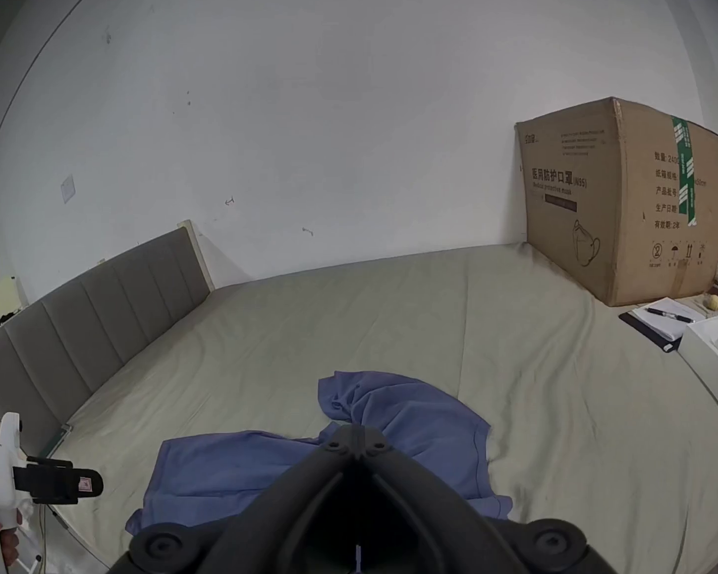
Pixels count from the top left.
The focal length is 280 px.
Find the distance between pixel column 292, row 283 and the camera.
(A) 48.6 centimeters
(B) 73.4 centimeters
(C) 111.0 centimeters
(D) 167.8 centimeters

C

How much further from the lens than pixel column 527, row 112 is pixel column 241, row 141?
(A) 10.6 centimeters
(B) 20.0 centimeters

B

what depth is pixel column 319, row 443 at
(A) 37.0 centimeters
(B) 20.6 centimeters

A

